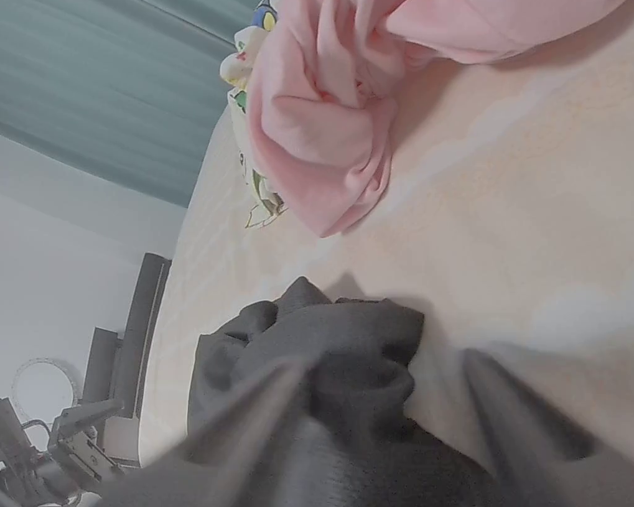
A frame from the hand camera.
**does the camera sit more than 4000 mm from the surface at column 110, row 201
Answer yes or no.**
no

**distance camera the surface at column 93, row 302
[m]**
2.203 m.

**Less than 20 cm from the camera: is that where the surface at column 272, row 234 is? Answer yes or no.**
no

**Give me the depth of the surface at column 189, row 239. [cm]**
Approximately 85.8 cm.

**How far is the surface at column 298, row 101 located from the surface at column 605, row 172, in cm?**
Straight line: 11.1 cm.

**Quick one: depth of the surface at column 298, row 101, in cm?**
About 12.0 cm.

